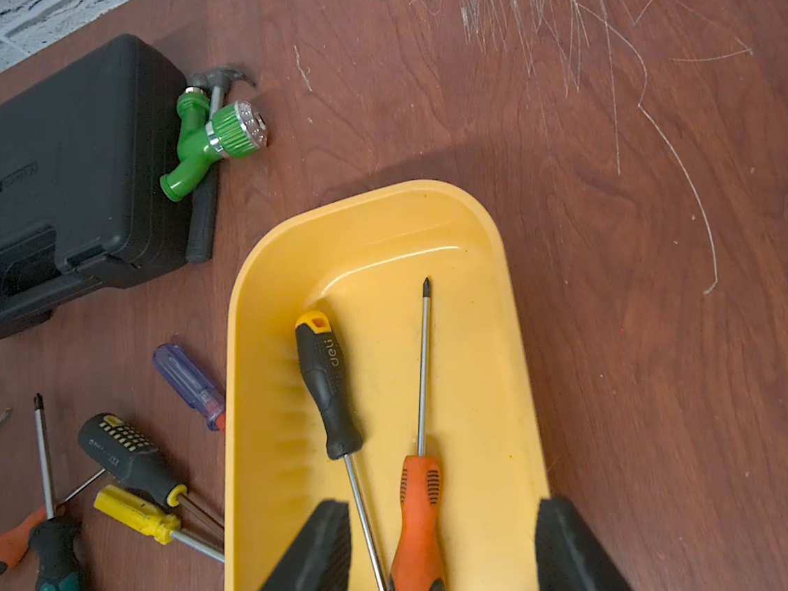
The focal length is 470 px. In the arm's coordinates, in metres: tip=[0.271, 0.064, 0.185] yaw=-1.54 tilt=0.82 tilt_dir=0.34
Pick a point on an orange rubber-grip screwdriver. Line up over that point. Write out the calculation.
Orange rubber-grip screwdriver: at (416, 544)
Spot straight below the gripper: (531, 473)
Gap right in the picture ≈ -0.073 m
Gap up in the picture ≈ -0.041 m
Picture right, in the arm's axes = (cos(yaw), sin(yaw)) = (cos(-1.54), sin(-1.54)) = (0.031, -1.000)
Picture up, in the arm's axes = (-sin(yaw), cos(yaw)) = (1.000, 0.031)
Move = gap right × picture right + gap up × picture up = -0.073 × (0.031, -1.000) + (-0.041) × (1.000, 0.031) = (-0.043, 0.072) m
New position = tip + move = (0.271, 0.064) + (-0.043, 0.072) = (0.228, 0.136) m
Distance to move = √((-0.043)² + 0.072²) = 0.084 m
Lined up before moving (within 0.02 m)? 0.084 ≥ 0.02, so no
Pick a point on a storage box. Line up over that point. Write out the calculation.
Storage box: at (248, 357)
Spot straight below the gripper: (531, 473)
Gap right in the picture ≈ -0.164 m
Gap up in the picture ≈ 0.052 m
Picture right, in the arm's axes = (cos(yaw), sin(yaw)) = (cos(-1.54), sin(-1.54)) = (0.031, -1.000)
Picture up, in the arm's axes = (-sin(yaw), cos(yaw)) = (1.000, 0.031)
Move = gap right × picture right + gap up × picture up = -0.164 × (0.031, -1.000) + 0.052 × (1.000, 0.031) = (0.047, 0.166) m
New position = tip + move = (0.271, 0.064) + (0.047, 0.166) = (0.318, 0.230) m
Distance to move = √(0.047² + 0.166²) = 0.173 m
Lined up before moving (within 0.02 m)? 0.173 ≥ 0.02, so no
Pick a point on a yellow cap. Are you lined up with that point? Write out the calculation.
Yellow cap: at (312, 322)
Spot straight below the gripper: (531, 473)
Gap right in the picture ≈ -0.145 m
Gap up in the picture ≈ 0.075 m
Picture right, in the arm's axes = (cos(yaw), sin(yaw)) = (cos(-1.54), sin(-1.54)) = (0.031, -1.000)
Picture up, in the arm's axes = (-sin(yaw), cos(yaw)) = (1.000, 0.031)
Move = gap right × picture right + gap up × picture up = -0.145 × (0.031, -1.000) + 0.075 × (1.000, 0.031) = (0.071, 0.147) m
New position = tip + move = (0.271, 0.064) + (0.071, 0.147) = (0.342, 0.211) m
Distance to move = √(0.071² + 0.147²) = 0.163 m
Lined up (within 0.02 m)? 0.163 ≥ 0.02, so no
